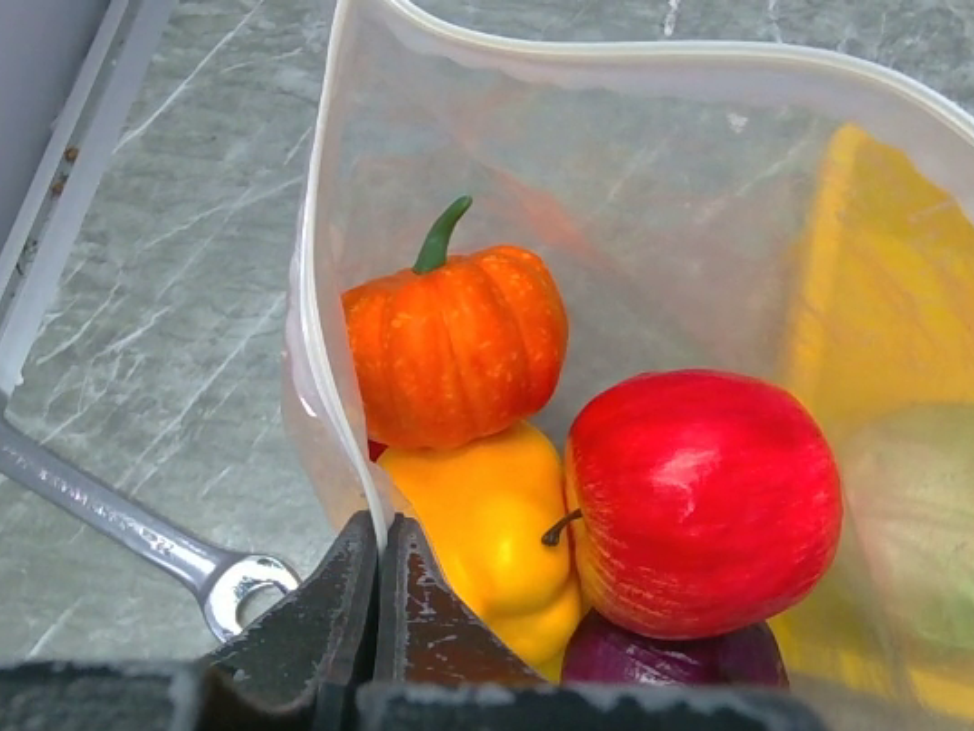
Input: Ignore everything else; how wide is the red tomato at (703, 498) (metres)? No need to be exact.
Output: 0.07
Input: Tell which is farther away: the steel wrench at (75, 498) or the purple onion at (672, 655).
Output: steel wrench
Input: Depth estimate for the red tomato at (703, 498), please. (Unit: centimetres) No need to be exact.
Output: 19
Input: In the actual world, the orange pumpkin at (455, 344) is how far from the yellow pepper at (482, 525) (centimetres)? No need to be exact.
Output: 5
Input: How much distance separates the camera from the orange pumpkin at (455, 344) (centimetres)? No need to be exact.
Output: 23
